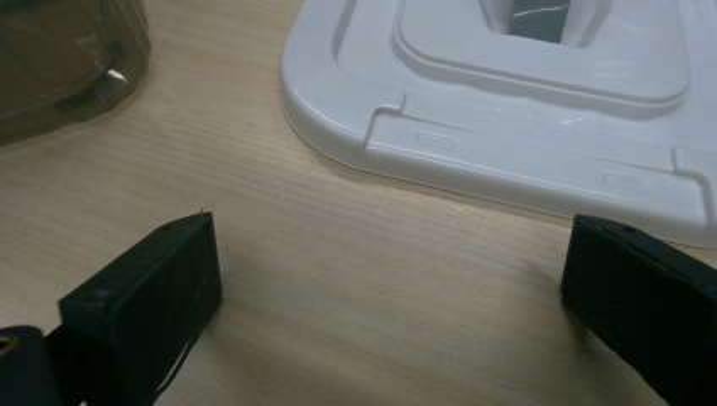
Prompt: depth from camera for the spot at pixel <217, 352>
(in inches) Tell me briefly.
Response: The spot at pixel <217, 352> has a depth from the camera of 3.6 inches.

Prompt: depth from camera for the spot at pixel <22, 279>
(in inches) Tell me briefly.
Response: The spot at pixel <22, 279> has a depth from the camera of 3.9 inches.

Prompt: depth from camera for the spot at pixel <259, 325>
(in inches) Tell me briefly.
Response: The spot at pixel <259, 325> has a depth from the camera of 3.7 inches.

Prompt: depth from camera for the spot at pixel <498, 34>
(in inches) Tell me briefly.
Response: The spot at pixel <498, 34> has a depth from the camera of 5.0 inches.

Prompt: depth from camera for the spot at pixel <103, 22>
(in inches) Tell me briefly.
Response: The spot at pixel <103, 22> has a depth from the camera of 4.9 inches.

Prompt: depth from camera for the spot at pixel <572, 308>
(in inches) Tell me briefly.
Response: The spot at pixel <572, 308> has a depth from the camera of 3.6 inches.

